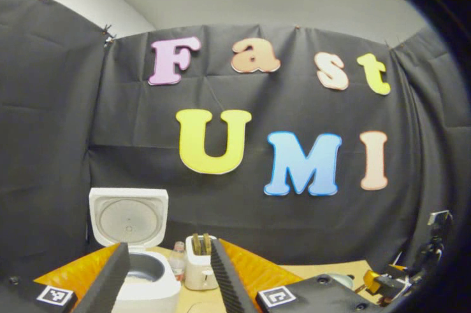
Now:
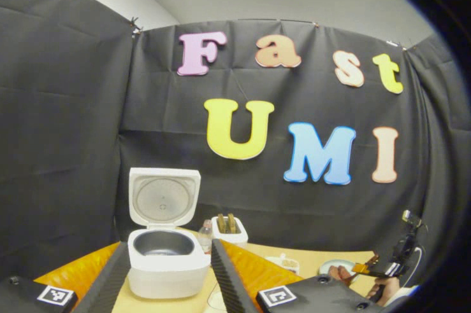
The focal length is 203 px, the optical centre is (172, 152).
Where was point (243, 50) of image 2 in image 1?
[218, 56]
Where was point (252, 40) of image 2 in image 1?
[228, 44]
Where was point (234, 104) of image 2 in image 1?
[208, 114]
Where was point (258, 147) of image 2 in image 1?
[235, 160]
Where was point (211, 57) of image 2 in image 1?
[184, 64]
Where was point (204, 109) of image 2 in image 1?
[176, 120]
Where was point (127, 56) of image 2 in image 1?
[98, 66]
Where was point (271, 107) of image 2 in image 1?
[248, 116]
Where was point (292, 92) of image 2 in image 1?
[271, 99]
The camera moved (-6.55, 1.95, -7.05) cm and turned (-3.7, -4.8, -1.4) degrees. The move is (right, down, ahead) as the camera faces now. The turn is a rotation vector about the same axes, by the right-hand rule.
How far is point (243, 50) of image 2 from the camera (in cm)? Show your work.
In image 1: (218, 56)
Lens distortion: too large to triangulate
Depth by eye ~ 98.6 cm
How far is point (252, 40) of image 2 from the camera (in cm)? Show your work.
In image 1: (228, 44)
Lens distortion: too large to triangulate
Depth by eye ~ 95.6 cm
